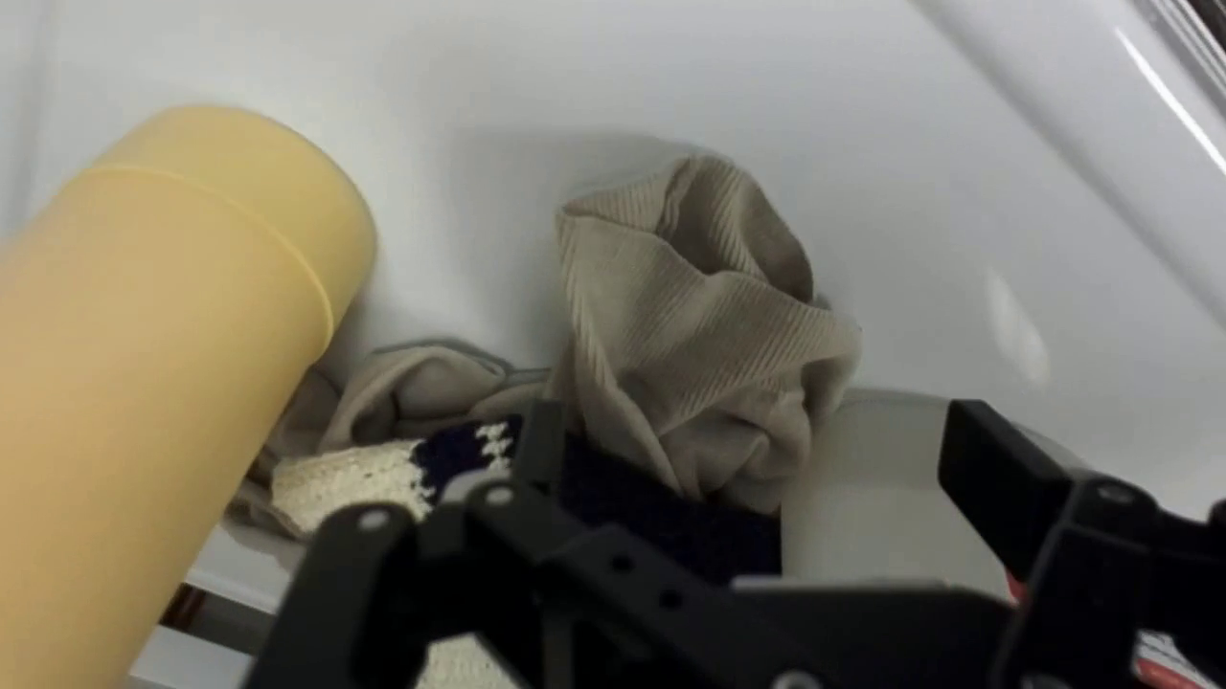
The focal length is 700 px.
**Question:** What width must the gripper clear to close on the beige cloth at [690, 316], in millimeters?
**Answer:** I'd put it at 107 mm.

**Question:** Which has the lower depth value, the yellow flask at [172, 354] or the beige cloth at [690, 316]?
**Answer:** Going with the yellow flask.

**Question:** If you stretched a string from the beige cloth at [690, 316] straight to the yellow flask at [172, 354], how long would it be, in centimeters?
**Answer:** Roughly 16.6 cm in a straight line.

